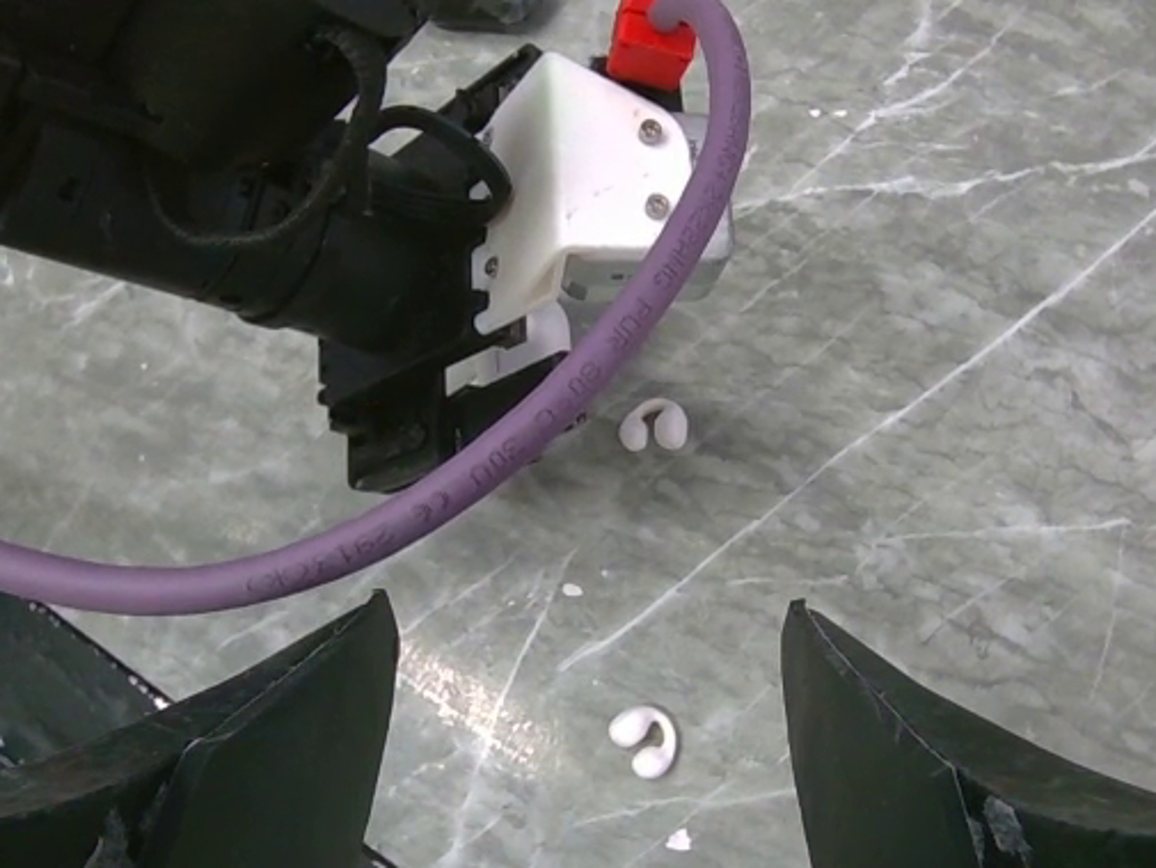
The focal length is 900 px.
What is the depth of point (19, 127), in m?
0.176
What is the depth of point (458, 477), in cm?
16.6
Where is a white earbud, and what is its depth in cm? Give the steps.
Pixel: (632, 724)
Opposite edges: (628, 711), (669, 768)
Apparent size = √((669 - 628)² + (768 - 711)²) = 70 px
True size ≈ 2.7 cm
Distance from the camera = focal length × true size / apparent size = 900 × 2.7 / 70 = 34.7 cm
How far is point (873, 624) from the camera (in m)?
0.347
